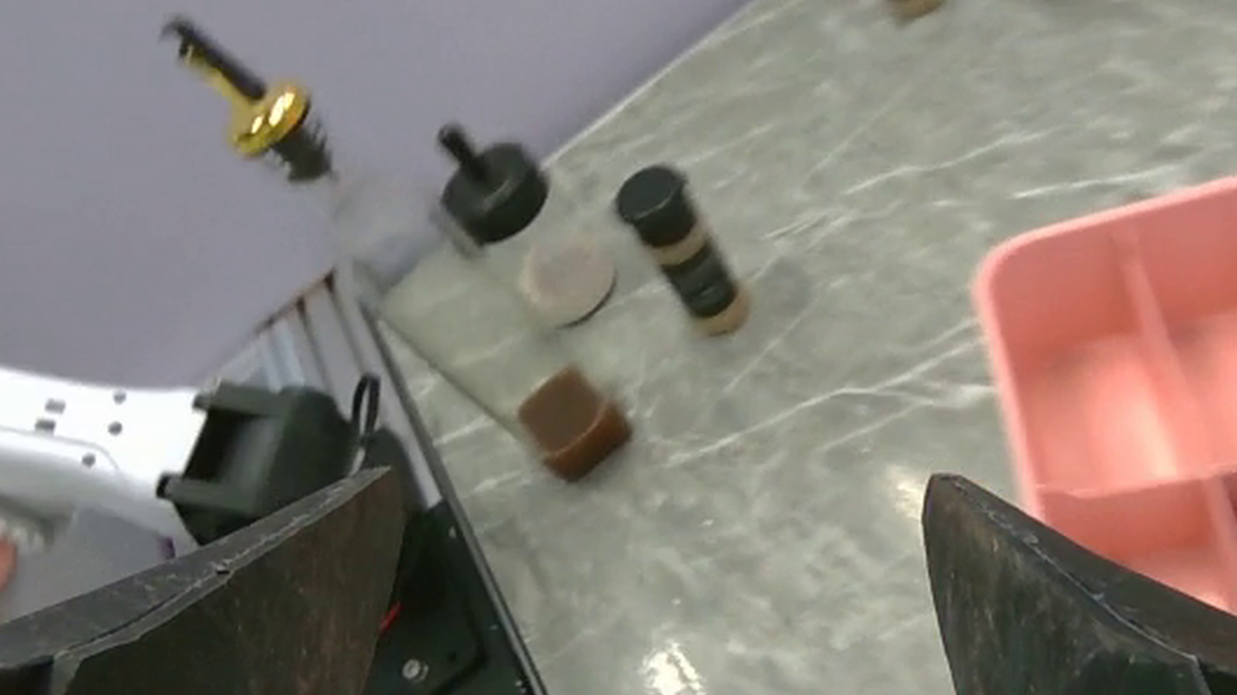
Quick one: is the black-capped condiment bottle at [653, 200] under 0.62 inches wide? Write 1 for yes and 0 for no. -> 0
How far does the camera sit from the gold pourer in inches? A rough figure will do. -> around 14 inches
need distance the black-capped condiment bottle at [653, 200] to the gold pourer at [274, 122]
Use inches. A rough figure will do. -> around 7 inches
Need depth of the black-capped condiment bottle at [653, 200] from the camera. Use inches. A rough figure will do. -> around 19 inches
